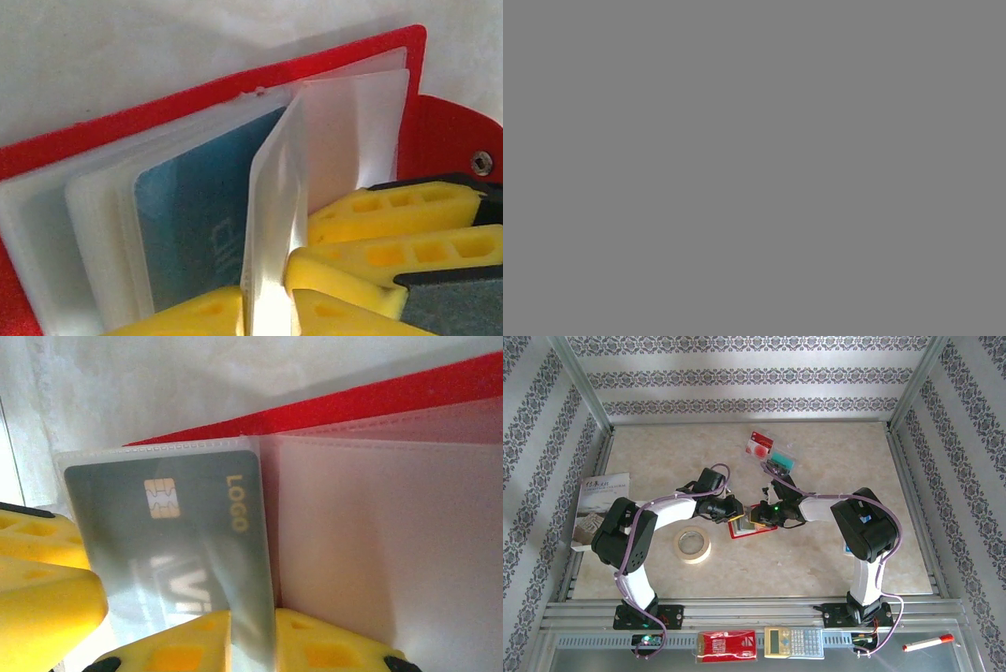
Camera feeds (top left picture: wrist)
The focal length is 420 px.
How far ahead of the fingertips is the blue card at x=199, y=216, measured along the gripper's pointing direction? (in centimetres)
1.7 centimetres
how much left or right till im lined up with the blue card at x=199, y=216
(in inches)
Left by 0.7 inches
